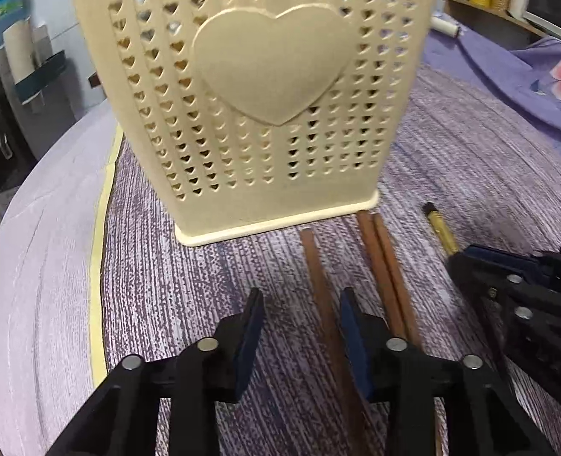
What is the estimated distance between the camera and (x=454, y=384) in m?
0.057

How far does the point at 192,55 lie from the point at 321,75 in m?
0.048

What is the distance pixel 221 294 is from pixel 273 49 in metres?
0.116

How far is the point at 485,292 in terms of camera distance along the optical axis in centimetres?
9.6

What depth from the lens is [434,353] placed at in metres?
0.105

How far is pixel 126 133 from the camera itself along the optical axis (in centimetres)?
8.9

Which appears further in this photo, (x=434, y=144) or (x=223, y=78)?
(x=434, y=144)

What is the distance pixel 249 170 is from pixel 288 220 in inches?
1.72

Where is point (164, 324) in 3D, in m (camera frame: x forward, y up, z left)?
(0.123, -0.051, 0.062)

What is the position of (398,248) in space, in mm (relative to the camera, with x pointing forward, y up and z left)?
(144, -12, -69)

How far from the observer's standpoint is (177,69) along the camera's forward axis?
2.88 inches

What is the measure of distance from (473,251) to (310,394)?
0.384 ft

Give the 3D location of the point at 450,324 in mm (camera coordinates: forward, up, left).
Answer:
(112, -52, -90)

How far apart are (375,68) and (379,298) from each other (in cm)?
10.9

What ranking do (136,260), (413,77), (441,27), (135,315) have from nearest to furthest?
(413,77) < (135,315) < (136,260) < (441,27)

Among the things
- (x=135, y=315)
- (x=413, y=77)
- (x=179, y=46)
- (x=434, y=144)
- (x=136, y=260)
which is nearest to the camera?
(x=179, y=46)

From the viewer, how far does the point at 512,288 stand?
0.076 metres

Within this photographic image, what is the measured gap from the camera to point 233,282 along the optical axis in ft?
0.451

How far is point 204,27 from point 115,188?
0.174 meters

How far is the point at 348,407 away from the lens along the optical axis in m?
0.096

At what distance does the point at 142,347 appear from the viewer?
0.380 feet

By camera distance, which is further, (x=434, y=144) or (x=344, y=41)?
(x=434, y=144)
